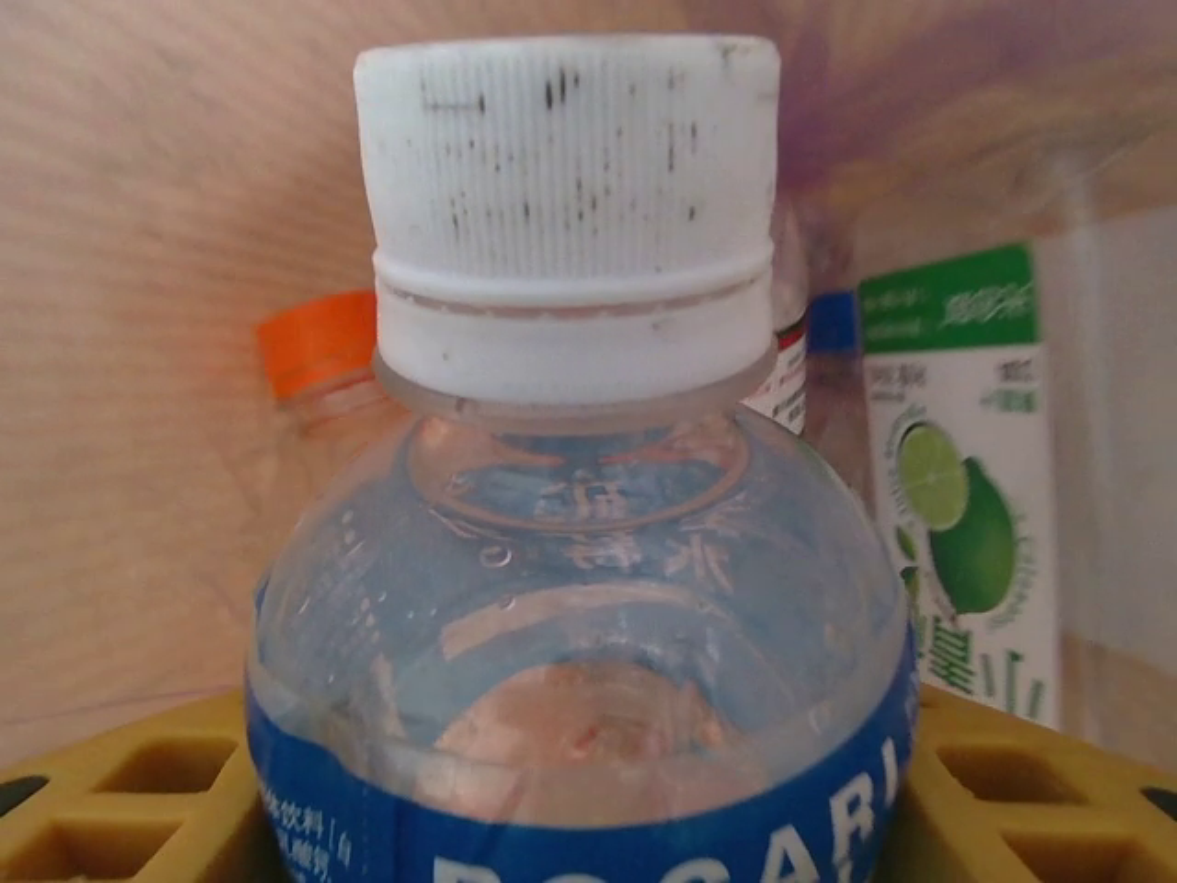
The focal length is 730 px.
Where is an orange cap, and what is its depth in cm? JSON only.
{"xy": [317, 341], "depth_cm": 15.8}
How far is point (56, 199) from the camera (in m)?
0.115
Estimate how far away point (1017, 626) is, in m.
0.136
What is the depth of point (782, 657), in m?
0.057
